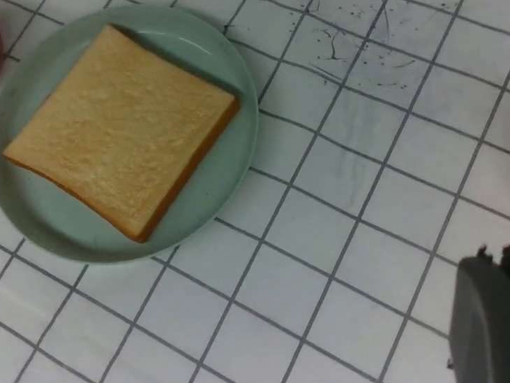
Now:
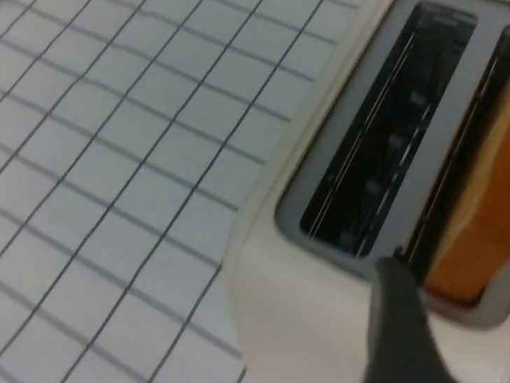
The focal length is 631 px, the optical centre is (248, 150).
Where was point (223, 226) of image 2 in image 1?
out of view
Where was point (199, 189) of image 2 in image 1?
out of view
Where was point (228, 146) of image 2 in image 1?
out of view
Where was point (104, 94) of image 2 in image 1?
out of view
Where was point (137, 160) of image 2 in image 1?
out of view
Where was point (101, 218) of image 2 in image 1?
out of view
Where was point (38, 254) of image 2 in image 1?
out of view
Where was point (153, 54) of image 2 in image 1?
out of view
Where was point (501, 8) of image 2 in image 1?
out of view
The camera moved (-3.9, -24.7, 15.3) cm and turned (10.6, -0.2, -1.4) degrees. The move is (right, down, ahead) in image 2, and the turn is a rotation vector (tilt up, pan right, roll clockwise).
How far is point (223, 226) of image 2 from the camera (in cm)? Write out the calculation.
Same point in image 1: out of view, so can't triangulate
Estimated depth ≈ 44.6 cm
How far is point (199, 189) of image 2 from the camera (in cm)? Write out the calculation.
Same point in image 1: out of view, so can't triangulate
Estimated depth ≈ 46.6 cm
